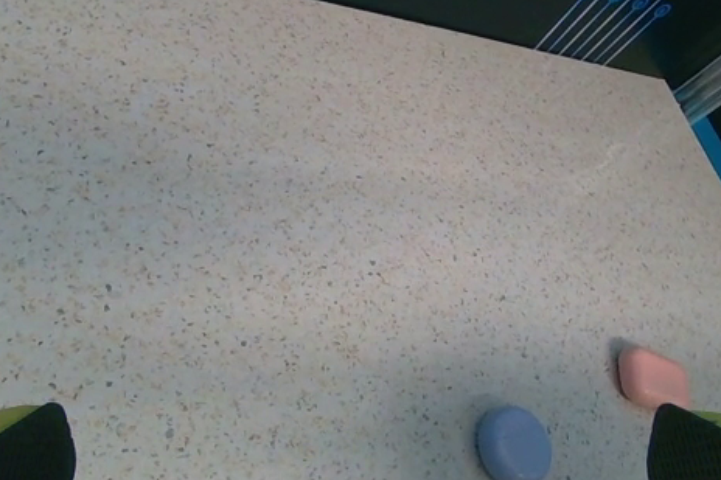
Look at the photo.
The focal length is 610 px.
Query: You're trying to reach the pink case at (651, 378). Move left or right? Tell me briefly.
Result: right
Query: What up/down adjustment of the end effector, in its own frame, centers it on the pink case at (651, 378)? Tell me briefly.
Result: Go 23.9 cm down.
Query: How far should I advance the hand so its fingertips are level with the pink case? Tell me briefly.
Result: Still 28.4 cm.
